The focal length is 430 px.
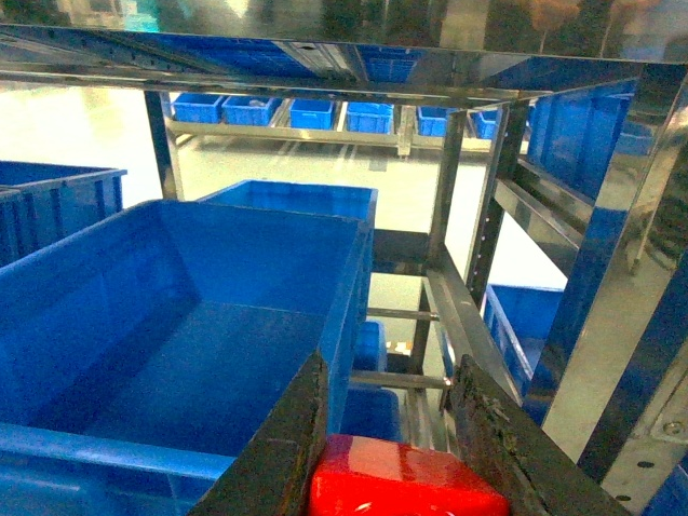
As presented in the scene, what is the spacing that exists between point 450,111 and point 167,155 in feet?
2.12

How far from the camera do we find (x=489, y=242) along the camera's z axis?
976mm

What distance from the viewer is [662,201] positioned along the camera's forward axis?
0.699ft

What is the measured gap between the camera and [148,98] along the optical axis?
0.95 metres

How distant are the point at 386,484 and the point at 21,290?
465 millimetres

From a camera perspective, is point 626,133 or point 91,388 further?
point 91,388

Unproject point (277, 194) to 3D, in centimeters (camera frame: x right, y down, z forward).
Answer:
(-16.2, -15.0, 104.6)

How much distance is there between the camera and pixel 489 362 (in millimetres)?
599

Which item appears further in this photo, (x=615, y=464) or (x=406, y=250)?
(x=406, y=250)

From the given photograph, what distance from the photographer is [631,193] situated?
218 mm

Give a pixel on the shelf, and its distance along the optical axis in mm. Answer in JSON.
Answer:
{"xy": [443, 193], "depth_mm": 976}

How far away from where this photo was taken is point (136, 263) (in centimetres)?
60.4

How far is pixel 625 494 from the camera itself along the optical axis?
0.38 meters

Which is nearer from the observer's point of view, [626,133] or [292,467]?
[292,467]

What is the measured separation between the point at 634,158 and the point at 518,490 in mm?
211

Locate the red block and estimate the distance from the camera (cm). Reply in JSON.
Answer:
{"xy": [403, 478], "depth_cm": 7.1}

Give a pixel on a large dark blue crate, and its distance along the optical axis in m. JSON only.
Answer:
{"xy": [161, 324], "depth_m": 0.624}

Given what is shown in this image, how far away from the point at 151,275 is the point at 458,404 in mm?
633

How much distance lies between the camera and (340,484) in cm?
7.2

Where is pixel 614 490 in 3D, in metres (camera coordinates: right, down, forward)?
(0.237, 0.205, 0.372)
